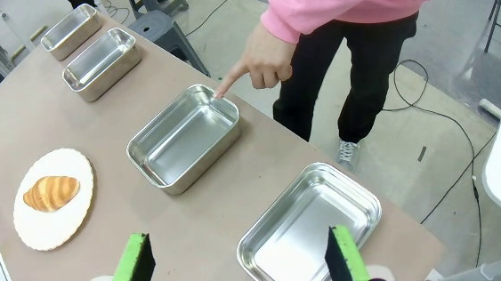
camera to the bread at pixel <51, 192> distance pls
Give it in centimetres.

I'd estimate 56.3 centimetres.

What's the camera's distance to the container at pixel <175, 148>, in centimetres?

The camera is 57.8 centimetres from the container at pixel <175, 148>.

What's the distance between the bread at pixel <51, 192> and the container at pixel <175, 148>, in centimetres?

~26.4 centimetres

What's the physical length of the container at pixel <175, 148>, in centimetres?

Roughly 19.0 centimetres.

